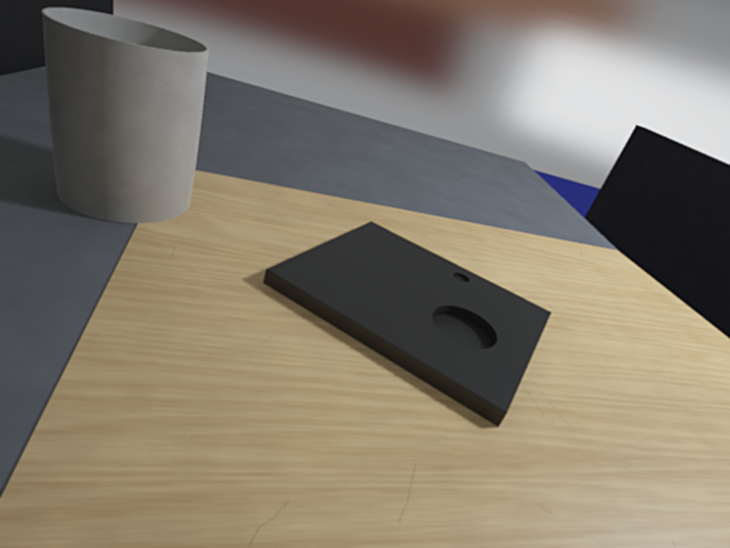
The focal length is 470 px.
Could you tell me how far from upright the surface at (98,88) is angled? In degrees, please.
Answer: 0 degrees
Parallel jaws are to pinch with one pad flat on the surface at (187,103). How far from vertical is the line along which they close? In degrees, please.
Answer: 90 degrees
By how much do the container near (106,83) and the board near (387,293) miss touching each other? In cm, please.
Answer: 10.4 cm
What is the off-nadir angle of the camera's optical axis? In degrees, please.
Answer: 61 degrees
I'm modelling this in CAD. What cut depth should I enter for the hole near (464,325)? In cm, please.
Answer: 0.9 cm
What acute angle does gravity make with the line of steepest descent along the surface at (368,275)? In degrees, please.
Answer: 90 degrees
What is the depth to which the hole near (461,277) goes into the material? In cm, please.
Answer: 0.3 cm
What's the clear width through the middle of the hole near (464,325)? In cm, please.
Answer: 4.9 cm
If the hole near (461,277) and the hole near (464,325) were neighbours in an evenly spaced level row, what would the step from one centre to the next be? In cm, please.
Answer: 7.4 cm
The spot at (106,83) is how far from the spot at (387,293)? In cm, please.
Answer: 22.9 cm
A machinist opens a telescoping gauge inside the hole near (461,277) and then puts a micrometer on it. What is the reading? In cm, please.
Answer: 1.5 cm
